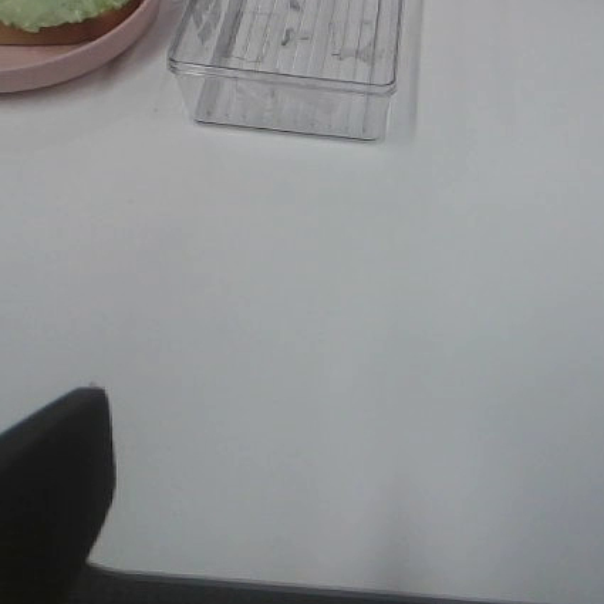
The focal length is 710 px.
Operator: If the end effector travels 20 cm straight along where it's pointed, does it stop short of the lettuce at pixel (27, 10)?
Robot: yes
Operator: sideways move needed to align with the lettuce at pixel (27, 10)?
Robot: 0.216 m to the left or so.
